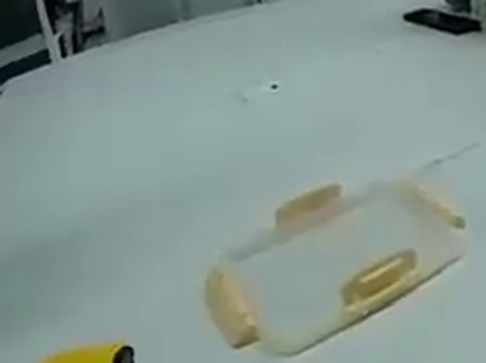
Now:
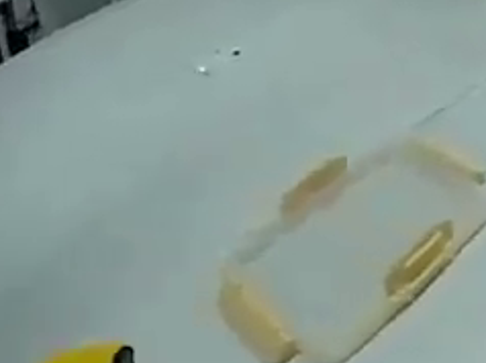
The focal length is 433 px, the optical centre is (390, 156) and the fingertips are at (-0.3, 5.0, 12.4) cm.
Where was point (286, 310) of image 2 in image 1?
[259, 304]
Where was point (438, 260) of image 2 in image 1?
[399, 283]
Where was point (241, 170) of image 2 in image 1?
[254, 185]
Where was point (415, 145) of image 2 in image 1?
[408, 188]
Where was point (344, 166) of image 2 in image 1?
[337, 193]
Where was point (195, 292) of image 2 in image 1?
[185, 278]
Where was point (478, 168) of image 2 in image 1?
[459, 214]
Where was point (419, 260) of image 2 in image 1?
[377, 278]
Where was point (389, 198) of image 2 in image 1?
[372, 227]
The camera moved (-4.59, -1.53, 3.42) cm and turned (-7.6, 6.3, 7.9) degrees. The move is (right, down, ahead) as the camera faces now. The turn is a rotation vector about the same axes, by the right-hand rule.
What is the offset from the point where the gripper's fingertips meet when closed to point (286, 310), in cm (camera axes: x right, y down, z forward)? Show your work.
In image 1: (259, 304)
Lens distortion: large, but it mostly cancels out here
Corrected for the turn = (259, 304) rotated by (7.6, -6.3, -7.9) degrees = (229, 266)
Disparity in x = 229 - 286 = -57 px
Pixels from centre = 229 - 390 = -161 px
Depth = (focal length * move right - pixels from centre * move ahead) / disparity = (433 * (-4.59) - (-161) * 3.42) / (-57) = (-1987.47 - (-550.62)) / (-57) = -1436.85 / (-57) = 25.2 cm
Right of the camera ~ -6.5 cm
Down from the camera ~ 9.6 cm
From the fingertips = (right, down, depth) - fingertips = (-6.5, 9.6, 25.2) - (-0.3, 5.0, 12.4) = (-6.2, 4.6, 12.8) cm
Is that point where the fingertips would close? no
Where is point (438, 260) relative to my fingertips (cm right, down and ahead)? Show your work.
In image 1: (399, 283)
Lens distortion: small
Corrected for the turn = (399, 283) rotated by (7.6, -6.3, -7.9) degrees = (365, 224)
Disparity in x = 365 - 438 = -73 px
Pixels from centre = 365 - 390 = -25 px
Depth = (focal length * move right - pixels from centre * move ahead) / disparity = (433 * (-4.59) - (-25) * 3.42) / (-73) = (-1987.47 - (-85.5)) / (-73) = -1901.97 / (-73) = 26.1 cm
Right of the camera ~ 3.0 cm
Down from the camera ~ 6.4 cm
From the fingertips = (right, down, depth) - fingertips = (3.0, 6.4, 26.1) - (-0.3, 5.0, 12.4) = (3.3, 1.4, 13.7) cm
Is that point where the fingertips would close? no
